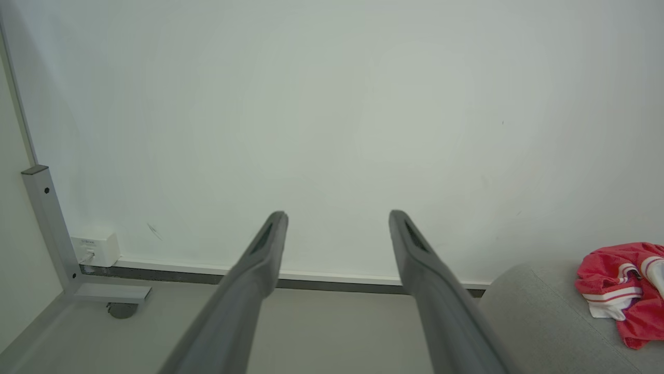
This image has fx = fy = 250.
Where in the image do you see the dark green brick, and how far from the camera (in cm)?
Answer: I can't answer that: there isn't a dark green brick in the photo.
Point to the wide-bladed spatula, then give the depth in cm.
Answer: I don't see any wide-bladed spatula in this image.
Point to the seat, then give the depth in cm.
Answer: <540, 316>, 47.6 cm
